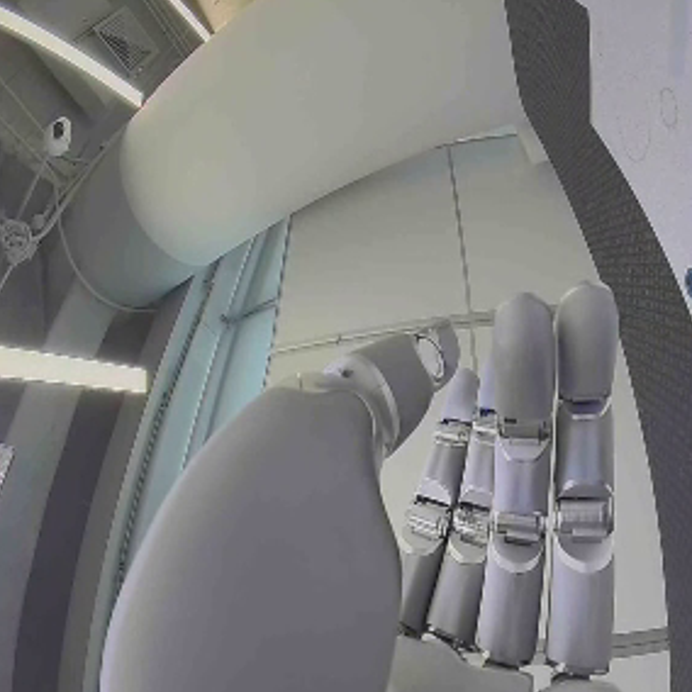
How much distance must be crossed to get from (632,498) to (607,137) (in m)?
0.800

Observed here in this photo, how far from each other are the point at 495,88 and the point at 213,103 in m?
1.026

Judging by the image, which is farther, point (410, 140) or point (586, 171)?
point (410, 140)

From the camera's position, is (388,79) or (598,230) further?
(388,79)

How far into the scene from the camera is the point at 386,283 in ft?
4.406

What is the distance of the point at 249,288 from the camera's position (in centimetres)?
232.4

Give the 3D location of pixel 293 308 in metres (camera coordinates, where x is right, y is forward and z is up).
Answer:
(-0.231, 1.479, 0.138)

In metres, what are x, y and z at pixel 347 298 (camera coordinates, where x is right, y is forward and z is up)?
(0.004, 1.381, 0.158)

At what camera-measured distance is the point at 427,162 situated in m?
1.704

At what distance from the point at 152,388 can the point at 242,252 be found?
1303 mm

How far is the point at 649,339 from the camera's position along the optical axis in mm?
227

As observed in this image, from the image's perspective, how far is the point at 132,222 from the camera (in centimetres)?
141.4

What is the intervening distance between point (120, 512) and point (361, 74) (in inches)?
63.39

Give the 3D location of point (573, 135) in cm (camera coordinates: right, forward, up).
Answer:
(26.7, 33.1, 22.2)

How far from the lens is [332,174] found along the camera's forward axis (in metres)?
1.423

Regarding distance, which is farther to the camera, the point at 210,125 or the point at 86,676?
the point at 210,125

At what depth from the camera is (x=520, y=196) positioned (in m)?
1.341

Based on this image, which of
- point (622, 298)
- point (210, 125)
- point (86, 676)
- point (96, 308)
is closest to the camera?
point (622, 298)

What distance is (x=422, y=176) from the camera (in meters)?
1.646

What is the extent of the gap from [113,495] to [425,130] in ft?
5.681

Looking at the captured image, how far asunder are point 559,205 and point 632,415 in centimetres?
81.0

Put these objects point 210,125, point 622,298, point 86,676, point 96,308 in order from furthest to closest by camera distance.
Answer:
point 96,308 > point 210,125 > point 86,676 > point 622,298

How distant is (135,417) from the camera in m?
1.380
